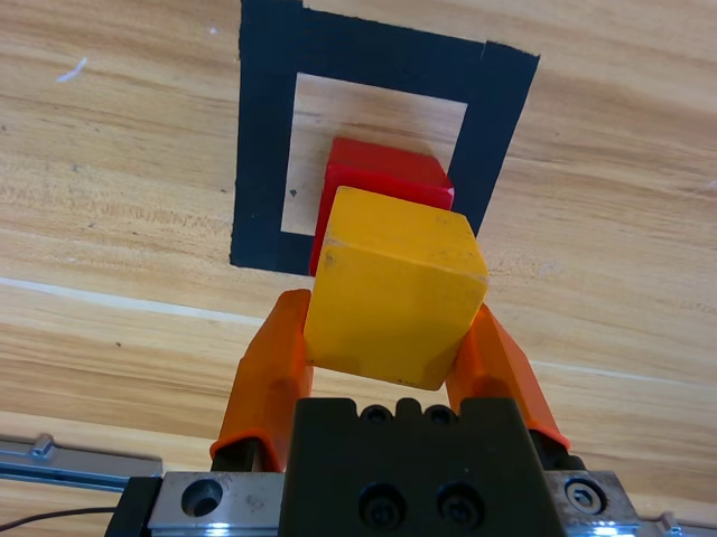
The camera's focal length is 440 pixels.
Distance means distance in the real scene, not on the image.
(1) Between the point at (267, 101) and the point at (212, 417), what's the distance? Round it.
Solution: 7in.
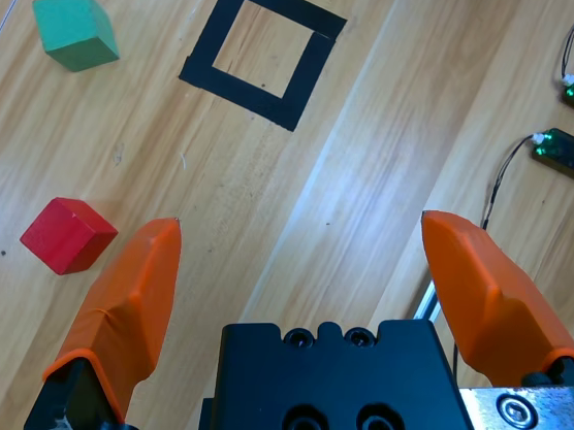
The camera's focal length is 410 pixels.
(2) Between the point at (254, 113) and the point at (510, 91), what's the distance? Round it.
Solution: 8in.
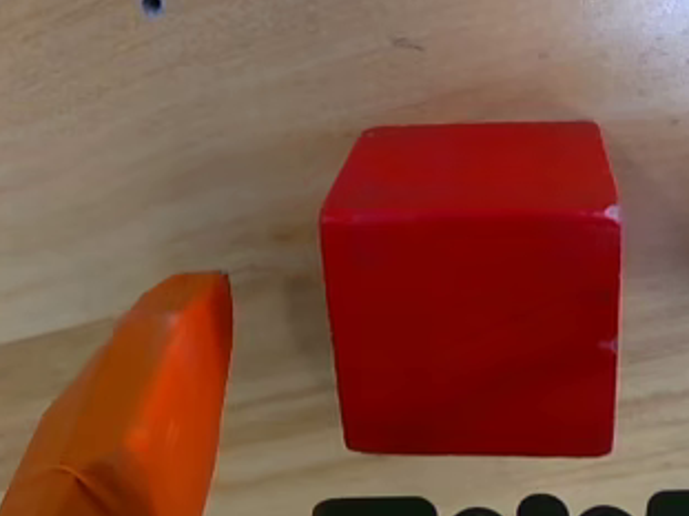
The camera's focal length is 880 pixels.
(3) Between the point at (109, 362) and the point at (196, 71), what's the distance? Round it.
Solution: 2in.
